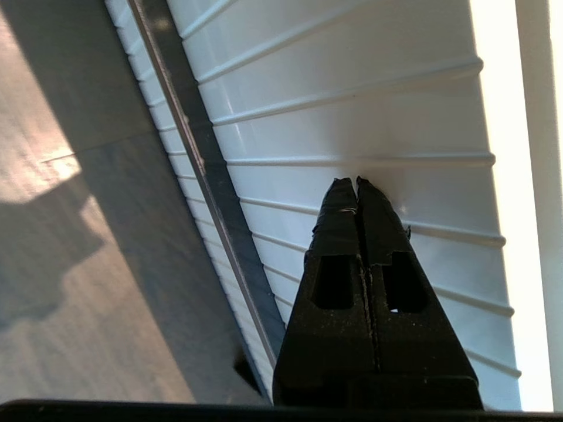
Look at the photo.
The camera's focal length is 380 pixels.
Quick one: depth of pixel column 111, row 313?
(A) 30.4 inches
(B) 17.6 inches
B
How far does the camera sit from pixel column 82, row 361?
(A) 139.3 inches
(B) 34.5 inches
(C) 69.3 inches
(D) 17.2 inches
D
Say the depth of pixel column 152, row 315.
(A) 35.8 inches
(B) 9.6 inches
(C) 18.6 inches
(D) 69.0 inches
C
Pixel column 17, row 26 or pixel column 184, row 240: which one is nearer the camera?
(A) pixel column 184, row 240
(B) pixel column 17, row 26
B
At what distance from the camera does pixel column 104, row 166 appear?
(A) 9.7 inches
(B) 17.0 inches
B
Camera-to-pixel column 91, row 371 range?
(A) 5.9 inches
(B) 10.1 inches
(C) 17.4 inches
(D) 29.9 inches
C
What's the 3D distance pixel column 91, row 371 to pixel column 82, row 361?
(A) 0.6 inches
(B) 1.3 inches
A
